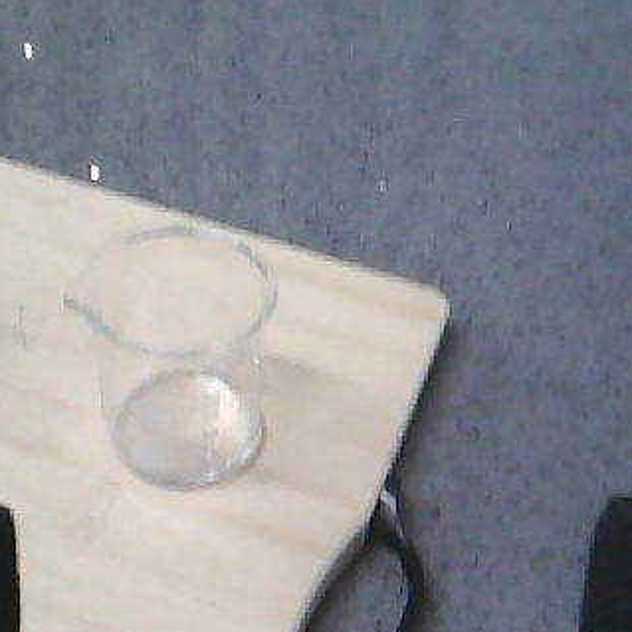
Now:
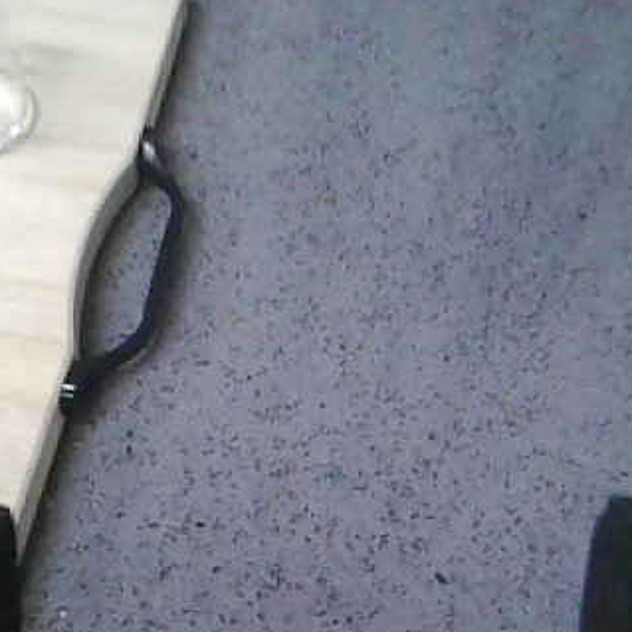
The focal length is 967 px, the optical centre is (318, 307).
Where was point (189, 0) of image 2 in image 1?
[447, 326]
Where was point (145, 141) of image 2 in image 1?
[386, 494]
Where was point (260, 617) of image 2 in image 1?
out of view
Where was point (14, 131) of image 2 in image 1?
[234, 460]
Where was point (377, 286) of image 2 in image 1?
out of view
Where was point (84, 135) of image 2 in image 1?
[314, 475]
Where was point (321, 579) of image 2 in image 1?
out of view
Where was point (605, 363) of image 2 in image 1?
out of view
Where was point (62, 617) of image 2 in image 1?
out of view
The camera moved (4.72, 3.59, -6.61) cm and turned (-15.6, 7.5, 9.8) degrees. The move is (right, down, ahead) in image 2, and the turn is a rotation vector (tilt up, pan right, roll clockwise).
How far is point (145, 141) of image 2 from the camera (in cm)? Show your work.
In image 1: (386, 494)
Lens distortion: small
Corrected for the turn = (386, 494) rotated by (15.6, -7.5, -9.8) degrees = (267, 226)
Disparity in x = 267 - 145 = 122 px
Pixels from centre = 267 - 318 = -51 px
Depth = (focal length · move right - pixels from centre · move ahead) / disparity = (967 · 4.72 - (-51) · (-6.61)) / 122 = (4564.24 - 337.11) / 122 = 4227.13 / 122 = 34.6 cm
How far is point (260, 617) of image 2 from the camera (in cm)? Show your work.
In image 1: out of view, so can't triangulate
Depth ≈ 27.6 cm
